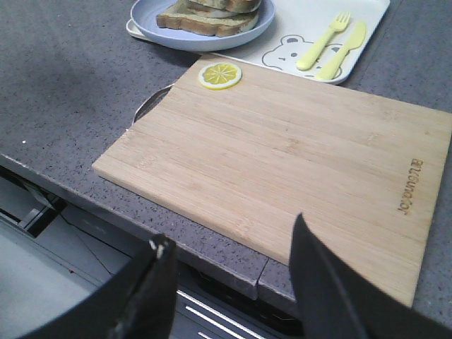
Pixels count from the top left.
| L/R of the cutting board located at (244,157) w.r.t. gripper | right |
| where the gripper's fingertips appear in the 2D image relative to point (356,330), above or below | above |
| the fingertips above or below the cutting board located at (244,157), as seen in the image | below |
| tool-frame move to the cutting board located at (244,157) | 1.7 cm to the right / 5.6 cm down / 25.3 cm forward |
